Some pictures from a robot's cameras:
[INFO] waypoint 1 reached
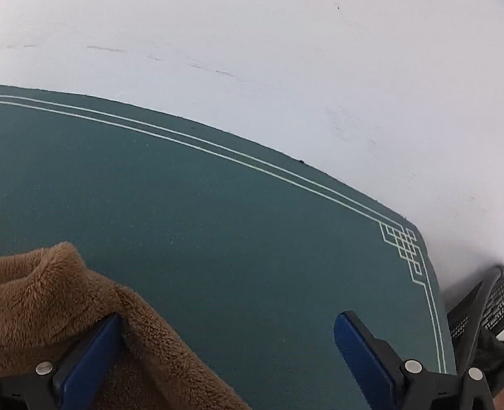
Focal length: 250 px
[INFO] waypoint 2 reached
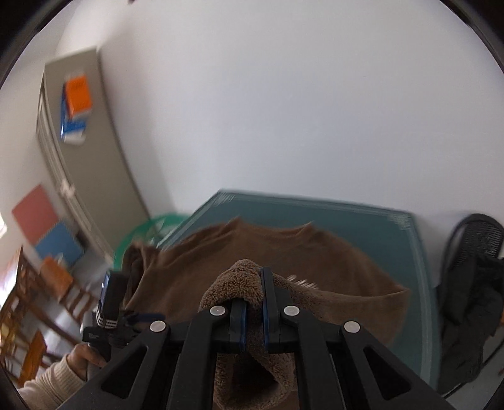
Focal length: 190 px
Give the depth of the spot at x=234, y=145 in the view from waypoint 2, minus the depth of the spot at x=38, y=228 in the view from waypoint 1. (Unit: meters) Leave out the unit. 0.518
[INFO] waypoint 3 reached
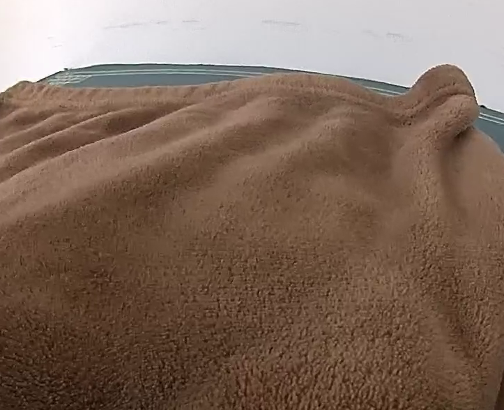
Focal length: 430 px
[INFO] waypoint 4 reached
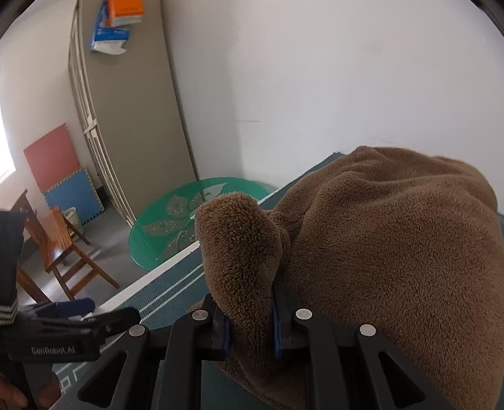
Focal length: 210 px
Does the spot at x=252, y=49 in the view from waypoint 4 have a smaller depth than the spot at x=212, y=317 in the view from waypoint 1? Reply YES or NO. NO.
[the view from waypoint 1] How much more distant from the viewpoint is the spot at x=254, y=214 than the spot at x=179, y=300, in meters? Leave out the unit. 0.070
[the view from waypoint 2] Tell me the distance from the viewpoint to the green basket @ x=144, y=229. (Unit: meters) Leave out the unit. 0.937
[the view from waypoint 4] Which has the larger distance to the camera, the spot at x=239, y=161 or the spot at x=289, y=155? spot at x=239, y=161
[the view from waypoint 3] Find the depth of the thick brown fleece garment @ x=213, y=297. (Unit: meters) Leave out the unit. 0.115
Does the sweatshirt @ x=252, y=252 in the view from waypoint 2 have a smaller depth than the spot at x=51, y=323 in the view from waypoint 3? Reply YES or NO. NO.
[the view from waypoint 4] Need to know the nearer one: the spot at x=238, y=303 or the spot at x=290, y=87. spot at x=238, y=303
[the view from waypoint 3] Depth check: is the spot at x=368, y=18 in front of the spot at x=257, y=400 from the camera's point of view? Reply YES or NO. NO.
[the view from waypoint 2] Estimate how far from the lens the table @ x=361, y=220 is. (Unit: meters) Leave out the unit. 0.503
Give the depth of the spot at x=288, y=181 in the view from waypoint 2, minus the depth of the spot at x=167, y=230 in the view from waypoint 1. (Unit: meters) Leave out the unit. 0.474
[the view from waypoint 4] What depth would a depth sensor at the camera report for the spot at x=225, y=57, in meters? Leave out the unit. 0.599
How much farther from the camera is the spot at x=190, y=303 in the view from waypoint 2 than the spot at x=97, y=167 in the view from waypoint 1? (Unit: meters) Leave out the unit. 0.166
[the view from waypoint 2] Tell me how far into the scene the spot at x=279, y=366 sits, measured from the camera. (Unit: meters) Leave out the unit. 0.093
